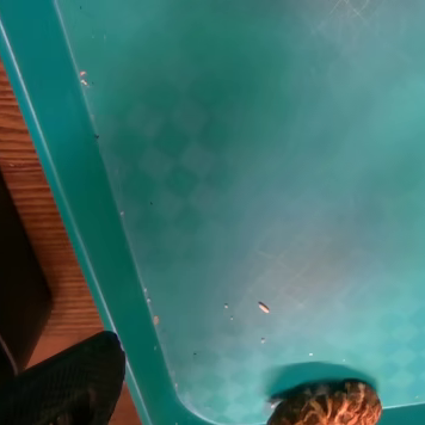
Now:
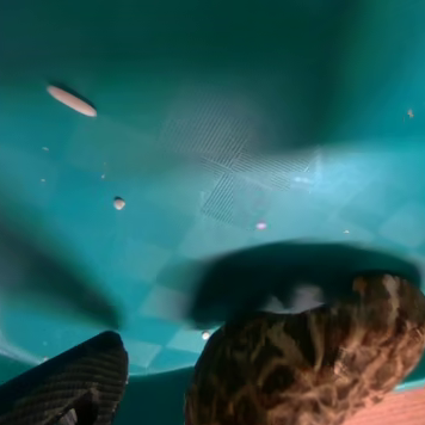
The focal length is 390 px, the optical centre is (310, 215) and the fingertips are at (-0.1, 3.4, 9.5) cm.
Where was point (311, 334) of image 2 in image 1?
[326, 403]
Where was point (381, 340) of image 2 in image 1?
[355, 410]
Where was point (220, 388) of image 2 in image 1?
[287, 423]
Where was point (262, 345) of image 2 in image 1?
[306, 405]
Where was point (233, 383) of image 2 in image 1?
[293, 421]
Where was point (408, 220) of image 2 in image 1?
[370, 358]
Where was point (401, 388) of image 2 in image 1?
out of view
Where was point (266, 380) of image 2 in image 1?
[307, 419]
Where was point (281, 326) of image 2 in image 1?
[314, 399]
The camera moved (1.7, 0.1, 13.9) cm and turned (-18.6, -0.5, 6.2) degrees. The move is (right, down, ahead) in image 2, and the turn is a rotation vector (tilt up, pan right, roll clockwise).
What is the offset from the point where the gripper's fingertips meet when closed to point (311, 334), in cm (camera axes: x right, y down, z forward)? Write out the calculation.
Match in image 1: (326, 403)
Lens distortion: small
With the camera's turn undone = (326, 403) rotated by (18.6, 0.5, -6.2) degrees = (340, 261)
Disparity in y = 261 - 334 = -73 px
Pixels from centre = 261 - 215 = 46 px
Depth = (focal length · move down - pixels from centre · move ahead) / disparity = (390 · 0.1 - 46 · 13.9) / (-73) = (39 - 639.4) / (-73) = -600.4 / (-73) = 8.2 cm
Right of the camera = (x - centre x) · depth / focal length = (311 - 310) · 8.2 / 390 = 0.0 cm
Down from the camera = (y - centre y) · depth / focal length = (334 - 215) · 8.2 / 390 = 2.5 cm
From the fingertips = (right, down, depth) - fingertips = (0.0, 2.5, 8.2) - (-0.1, 3.4, 9.5) = (0.1, -0.9, -1.3) cm
Between the fingers? maybe
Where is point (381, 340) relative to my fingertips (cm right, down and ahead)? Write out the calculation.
Match in image 1: (355, 410)
Lens distortion: small
With the camera's turn undone = (355, 410) rotated by (18.6, 0.5, -6.2) degrees = (366, 265)
Disparity in y = 265 - 340 = -75 px
Pixels from centre = 265 - 215 = 50 px
Depth = (focal length · move down - pixels from centre · move ahead) / disparity = (390 · 0.1 - 50 · 13.9) / (-75) = (39 - 695) / (-75) = -656 / (-75) = 8.7 cm
Right of the camera = (x - centre x) · depth / focal length = (381 - 310) · 8.7 / 390 = 1.6 cm
Down from the camera = (y - centre y) · depth / focal length = (340 - 215) · 8.7 / 390 = 2.8 cm
From the fingertips = (right, down, depth) - fingertips = (1.6, 2.8, 8.7) - (-0.1, 3.4, 9.5) = (1.7, -0.6, -0.8) cm
Between the fingers? yes
